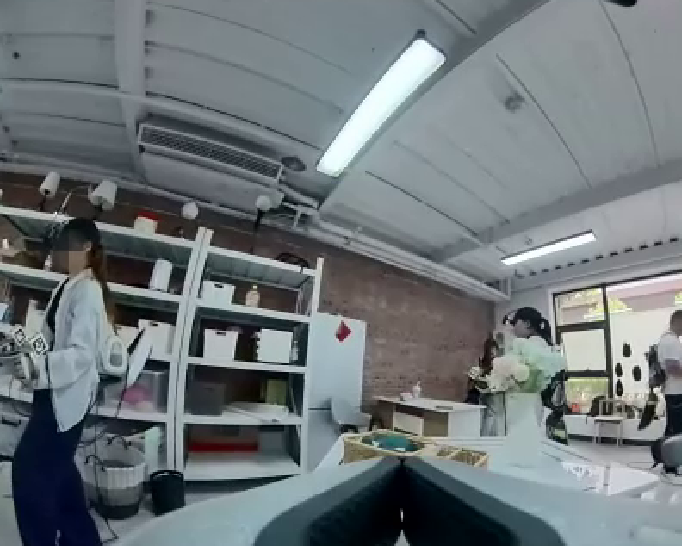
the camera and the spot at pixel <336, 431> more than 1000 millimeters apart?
yes
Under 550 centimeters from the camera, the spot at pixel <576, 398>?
yes
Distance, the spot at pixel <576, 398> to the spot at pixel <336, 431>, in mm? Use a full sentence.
The spot at pixel <336, 431> lies at a distance from the spot at pixel <576, 398> of about 4107 millimeters.
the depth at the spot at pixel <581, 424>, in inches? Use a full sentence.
From the lens, the spot at pixel <581, 424> is about 96.5 inches away.
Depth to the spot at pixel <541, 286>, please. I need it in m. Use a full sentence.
The camera is separated from the spot at pixel <541, 286> by 3.932 meters.
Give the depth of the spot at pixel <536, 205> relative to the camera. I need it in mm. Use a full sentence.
In this image, the depth of the spot at pixel <536, 205> is roughly 2436 millimeters.
